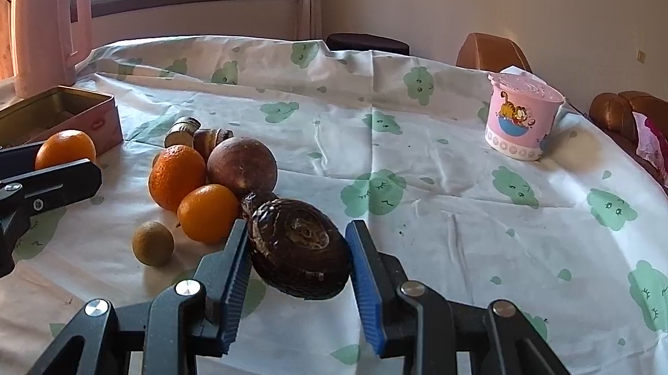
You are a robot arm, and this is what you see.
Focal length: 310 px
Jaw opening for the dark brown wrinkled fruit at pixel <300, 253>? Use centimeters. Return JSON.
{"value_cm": 3.4}
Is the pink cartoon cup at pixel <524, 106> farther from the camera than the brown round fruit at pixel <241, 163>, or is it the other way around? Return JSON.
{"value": "pink cartoon cup"}
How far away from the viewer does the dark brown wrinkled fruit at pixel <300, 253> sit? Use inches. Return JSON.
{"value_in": 3.8}
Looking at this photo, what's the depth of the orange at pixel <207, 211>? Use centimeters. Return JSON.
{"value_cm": 17.4}
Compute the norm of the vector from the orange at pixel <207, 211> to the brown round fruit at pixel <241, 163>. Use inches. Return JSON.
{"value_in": 1.6}
